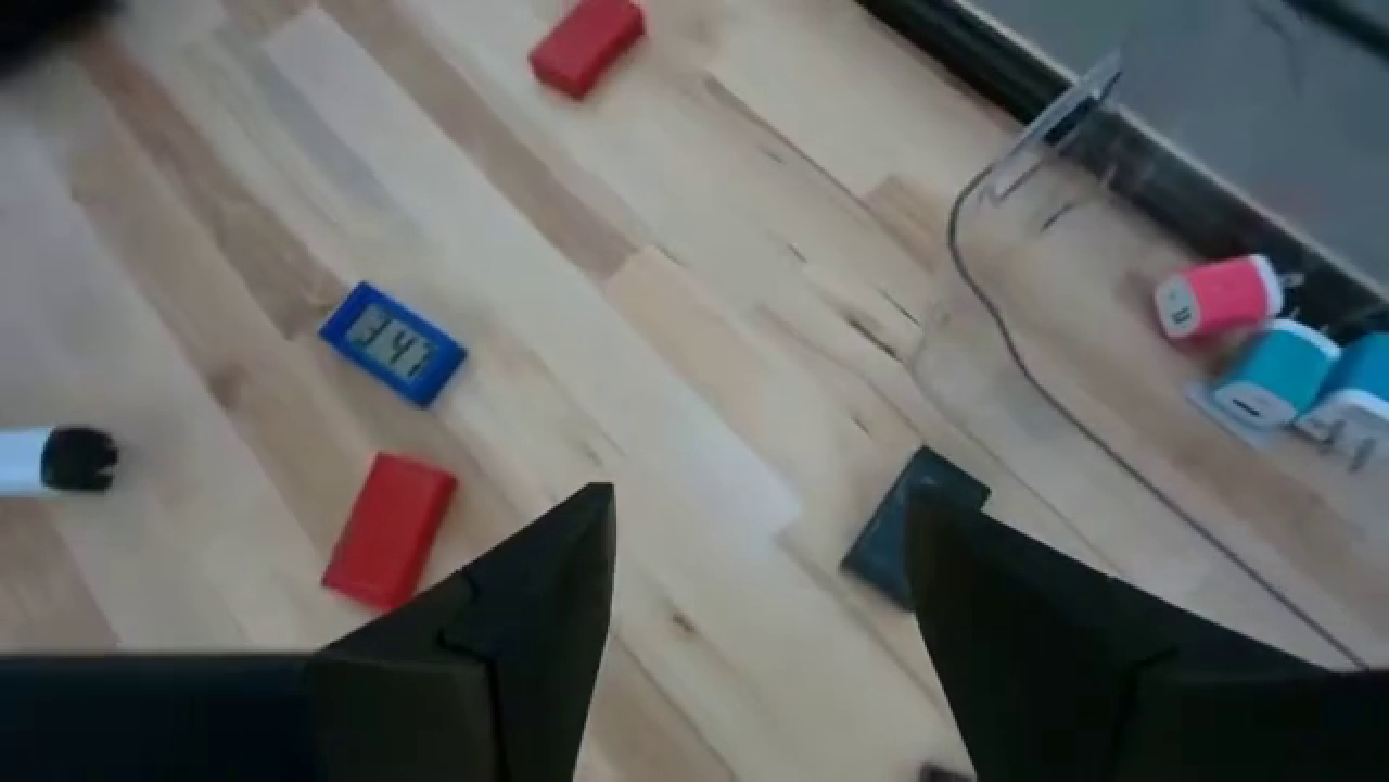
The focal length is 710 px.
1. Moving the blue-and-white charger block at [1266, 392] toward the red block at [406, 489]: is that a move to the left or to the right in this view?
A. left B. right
A
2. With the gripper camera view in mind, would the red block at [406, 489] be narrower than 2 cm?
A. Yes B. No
B
